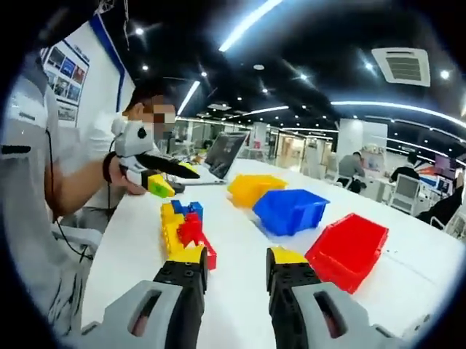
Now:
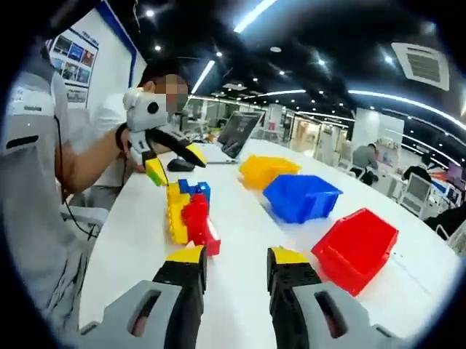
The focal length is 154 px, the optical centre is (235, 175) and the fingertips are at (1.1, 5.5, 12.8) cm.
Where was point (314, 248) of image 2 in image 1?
[307, 254]
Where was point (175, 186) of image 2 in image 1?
[169, 206]
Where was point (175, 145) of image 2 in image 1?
[167, 166]
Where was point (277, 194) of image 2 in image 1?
[266, 209]
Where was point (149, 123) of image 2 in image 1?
[139, 148]
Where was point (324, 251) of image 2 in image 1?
[316, 258]
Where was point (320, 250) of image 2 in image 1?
[312, 256]
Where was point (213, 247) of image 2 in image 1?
[210, 261]
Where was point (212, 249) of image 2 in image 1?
[209, 263]
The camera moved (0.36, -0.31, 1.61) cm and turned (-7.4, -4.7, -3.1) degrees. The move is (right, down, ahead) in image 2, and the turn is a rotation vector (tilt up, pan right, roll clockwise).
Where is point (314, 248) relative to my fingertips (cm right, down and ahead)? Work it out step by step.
Match in image 1: (307, 254)
Lens distortion: too large to triangulate
Depth by eye ≈ 20.5 cm
Right of the camera ≈ 12.8 cm
Down from the camera ≈ 11.7 cm
From the fingertips = (right, down, depth) − fingertips = (12.8, 11.7, 20.5) − (1.1, 5.5, 12.8) = (11.7, 6.2, 7.7) cm
Between the fingers? no
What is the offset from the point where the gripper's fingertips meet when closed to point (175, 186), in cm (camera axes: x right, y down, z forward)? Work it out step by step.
Match in image 1: (169, 206)
Lens distortion: small
With the camera's turn undone = (169, 206) rotated by (7.4, 4.7, 3.1) degrees = (183, 182)
Shift in x = 183 − 175 = 8 px, too small to triangulate
Depth by eye ≈ 27.1 cm
Right of the camera ≈ -11.2 cm
Down from the camera ≈ 2.0 cm
From the fingertips = (right, down, depth) − fingertips = (-11.2, 2.0, 27.1) − (1.1, 5.5, 12.8) = (-12.3, -3.5, 14.3) cm
Between the fingers? no
